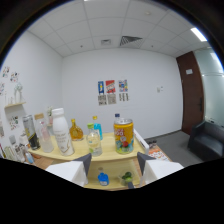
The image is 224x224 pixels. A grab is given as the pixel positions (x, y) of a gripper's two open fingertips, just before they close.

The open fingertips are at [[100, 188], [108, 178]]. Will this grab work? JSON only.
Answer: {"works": false, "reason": "misses"}

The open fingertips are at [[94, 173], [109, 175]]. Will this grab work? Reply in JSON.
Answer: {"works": true}

